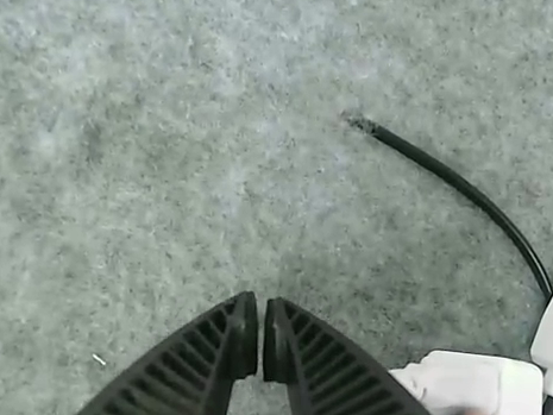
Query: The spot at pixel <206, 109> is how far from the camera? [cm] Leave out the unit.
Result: 18.0
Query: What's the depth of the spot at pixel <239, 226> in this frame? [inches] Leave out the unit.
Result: 6.8
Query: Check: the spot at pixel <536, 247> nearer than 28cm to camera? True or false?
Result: true
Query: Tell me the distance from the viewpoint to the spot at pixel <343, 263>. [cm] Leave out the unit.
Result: 17.4
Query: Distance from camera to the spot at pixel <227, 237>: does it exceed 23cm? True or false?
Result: false
